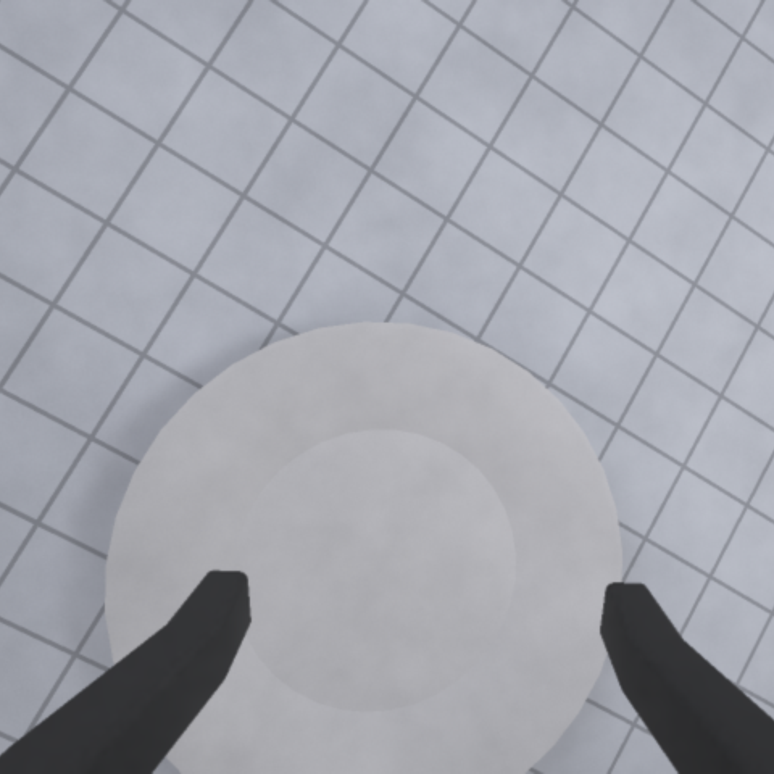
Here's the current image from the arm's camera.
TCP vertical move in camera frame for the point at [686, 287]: up
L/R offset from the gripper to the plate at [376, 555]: left by 1 inch
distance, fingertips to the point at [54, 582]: 8 inches
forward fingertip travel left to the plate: 5 inches
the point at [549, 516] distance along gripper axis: 6 inches
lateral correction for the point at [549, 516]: right
